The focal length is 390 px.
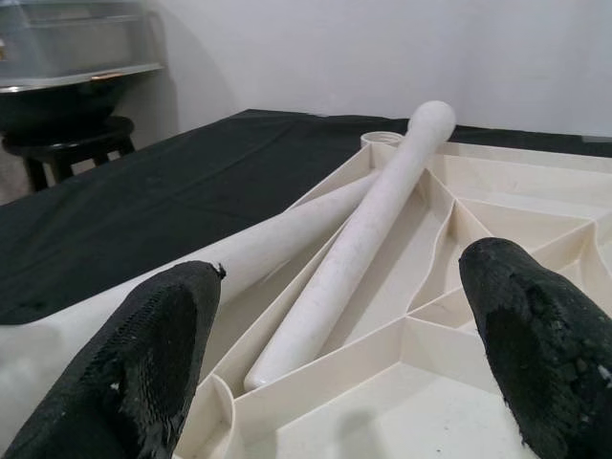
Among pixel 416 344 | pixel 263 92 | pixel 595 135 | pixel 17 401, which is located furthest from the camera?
pixel 263 92

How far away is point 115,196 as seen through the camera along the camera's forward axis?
1.474 feet

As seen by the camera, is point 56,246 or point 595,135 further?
point 595,135

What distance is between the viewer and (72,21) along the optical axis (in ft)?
2.449

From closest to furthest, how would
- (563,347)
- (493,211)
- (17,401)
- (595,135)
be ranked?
(563,347) → (17,401) → (493,211) → (595,135)

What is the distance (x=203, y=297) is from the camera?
3.47 inches

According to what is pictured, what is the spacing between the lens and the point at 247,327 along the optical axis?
220mm

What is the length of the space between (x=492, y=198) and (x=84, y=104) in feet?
2.654

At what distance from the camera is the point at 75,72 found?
0.776m

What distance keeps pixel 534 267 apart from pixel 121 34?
96.3cm

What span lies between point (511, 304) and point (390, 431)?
0.432 ft

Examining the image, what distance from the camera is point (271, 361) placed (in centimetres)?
18.6

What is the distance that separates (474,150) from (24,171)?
0.992 meters

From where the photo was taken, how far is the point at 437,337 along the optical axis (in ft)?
0.653

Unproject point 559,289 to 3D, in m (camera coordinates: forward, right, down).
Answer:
(0.069, 0.045, 0.011)

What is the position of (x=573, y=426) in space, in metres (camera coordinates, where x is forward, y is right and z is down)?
(0.062, 0.042, 0.032)

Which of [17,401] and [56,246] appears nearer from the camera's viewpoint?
[17,401]

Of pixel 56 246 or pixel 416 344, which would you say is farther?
pixel 56 246

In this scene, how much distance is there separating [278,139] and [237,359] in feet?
1.625

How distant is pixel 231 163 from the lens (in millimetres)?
537

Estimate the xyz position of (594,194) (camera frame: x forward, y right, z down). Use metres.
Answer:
(0.360, 0.267, -0.030)

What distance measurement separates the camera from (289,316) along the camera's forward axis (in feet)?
0.691
